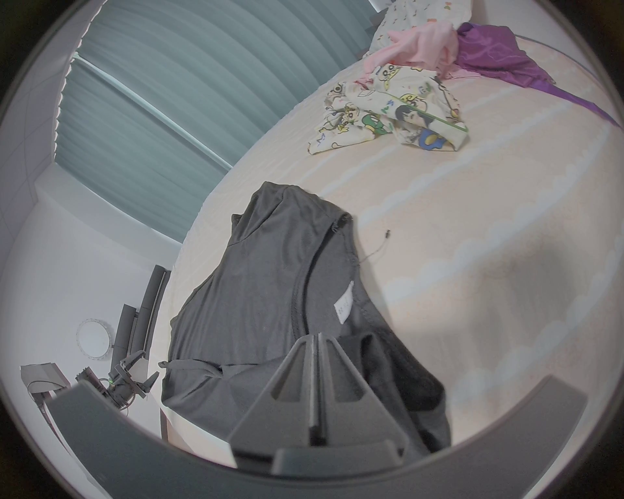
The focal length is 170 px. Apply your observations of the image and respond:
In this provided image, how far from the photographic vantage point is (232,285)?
25.8 centimetres

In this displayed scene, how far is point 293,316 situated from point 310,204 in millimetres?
127

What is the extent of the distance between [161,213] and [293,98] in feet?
6.615

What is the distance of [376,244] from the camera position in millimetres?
139

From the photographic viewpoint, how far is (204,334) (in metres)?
0.256

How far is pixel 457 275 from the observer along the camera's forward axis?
8.9cm

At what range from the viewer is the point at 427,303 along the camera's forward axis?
9.5 cm

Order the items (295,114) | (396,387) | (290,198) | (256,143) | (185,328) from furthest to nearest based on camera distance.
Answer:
(256,143)
(295,114)
(185,328)
(290,198)
(396,387)

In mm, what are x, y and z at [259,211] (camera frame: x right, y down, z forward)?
(-99, -71, 306)

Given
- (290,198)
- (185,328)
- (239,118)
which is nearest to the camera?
(290,198)

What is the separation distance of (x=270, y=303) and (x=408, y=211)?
0.168 metres

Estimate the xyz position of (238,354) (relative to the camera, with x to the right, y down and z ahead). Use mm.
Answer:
(-91, 131, 180)

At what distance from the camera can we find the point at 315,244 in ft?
0.565

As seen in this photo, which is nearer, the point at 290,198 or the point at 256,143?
the point at 290,198

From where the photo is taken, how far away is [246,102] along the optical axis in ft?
3.288

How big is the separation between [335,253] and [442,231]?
0.306 ft

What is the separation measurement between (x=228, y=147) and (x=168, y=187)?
88.3cm

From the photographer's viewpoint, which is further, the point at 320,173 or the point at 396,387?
the point at 320,173

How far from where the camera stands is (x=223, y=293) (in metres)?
0.268

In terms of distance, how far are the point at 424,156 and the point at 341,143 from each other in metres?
0.139

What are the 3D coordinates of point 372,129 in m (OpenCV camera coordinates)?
(0.084, -0.165, 0.194)

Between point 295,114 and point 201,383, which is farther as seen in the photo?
point 295,114

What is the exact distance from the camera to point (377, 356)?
88 mm
